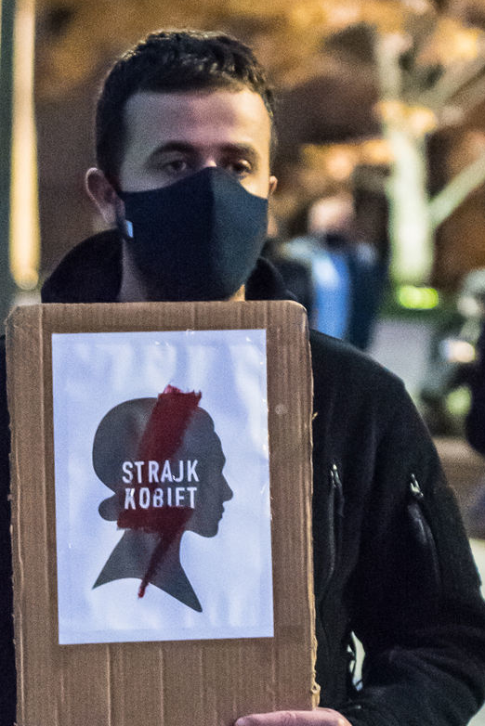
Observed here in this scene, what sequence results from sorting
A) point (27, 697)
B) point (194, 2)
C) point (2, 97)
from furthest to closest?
point (194, 2) > point (2, 97) > point (27, 697)

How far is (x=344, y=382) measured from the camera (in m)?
2.81

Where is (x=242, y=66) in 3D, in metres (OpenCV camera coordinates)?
(0.00, -0.31, 2.86)

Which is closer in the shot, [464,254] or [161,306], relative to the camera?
[161,306]

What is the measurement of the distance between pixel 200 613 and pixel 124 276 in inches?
16.9

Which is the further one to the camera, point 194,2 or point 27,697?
point 194,2

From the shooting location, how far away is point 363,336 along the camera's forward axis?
2130 cm

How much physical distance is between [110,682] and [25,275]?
4140 centimetres

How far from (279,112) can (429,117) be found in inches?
1054

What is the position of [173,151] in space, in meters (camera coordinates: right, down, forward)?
(-0.07, -0.22, 2.80)

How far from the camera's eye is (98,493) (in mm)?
2606

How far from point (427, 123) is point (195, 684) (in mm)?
27465

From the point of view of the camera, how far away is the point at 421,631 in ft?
9.54

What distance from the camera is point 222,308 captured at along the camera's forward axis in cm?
264

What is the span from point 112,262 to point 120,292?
42mm

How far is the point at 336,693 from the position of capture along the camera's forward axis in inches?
110

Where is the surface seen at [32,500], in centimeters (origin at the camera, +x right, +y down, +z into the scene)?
(-20, 13, 261)

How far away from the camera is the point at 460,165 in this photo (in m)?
35.2

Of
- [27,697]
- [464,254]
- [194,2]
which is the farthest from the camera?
[464,254]

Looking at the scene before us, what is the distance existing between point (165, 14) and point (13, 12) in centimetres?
1314

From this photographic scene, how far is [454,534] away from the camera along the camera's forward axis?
2.92 m

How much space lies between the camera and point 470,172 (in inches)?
1302
